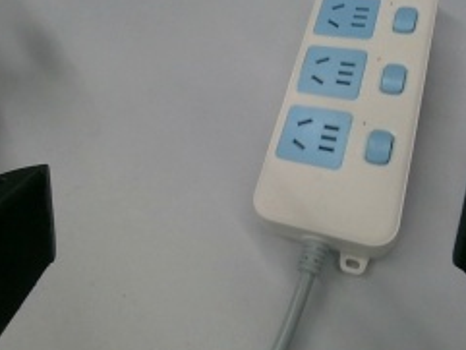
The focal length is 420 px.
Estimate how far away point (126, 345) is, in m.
0.226
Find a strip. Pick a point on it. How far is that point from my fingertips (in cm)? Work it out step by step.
Where the fingertips would meet: at (243, 171), depth ≈ 11.2 cm
Strip: at (347, 109), depth ≈ 22.4 cm
Forward = object depth − fingertip depth = 22.4 − 11.2 = 11.2 cm
Right of the fingertips ≈ 6.4 cm
Down from the fingertips ≈ -2.7 cm
Straight-line distance = √(forward² + right² + down²) = √(11.2² + 6.4² + (-2.7)²) = 13.2 cm
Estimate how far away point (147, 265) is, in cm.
24.4
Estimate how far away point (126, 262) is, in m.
0.249
